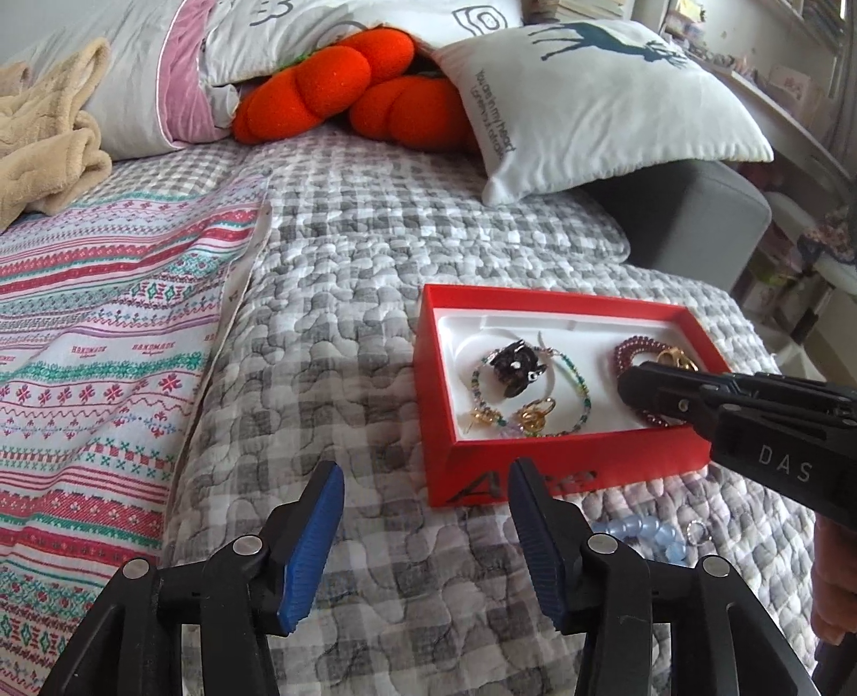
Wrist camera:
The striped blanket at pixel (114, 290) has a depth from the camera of 29.9 centimetres.
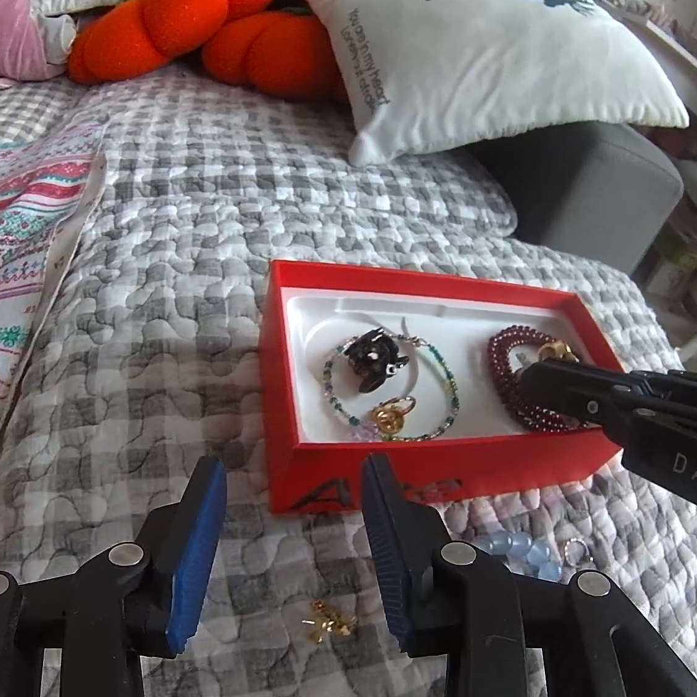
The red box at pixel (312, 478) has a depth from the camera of 15.4 centimetres.
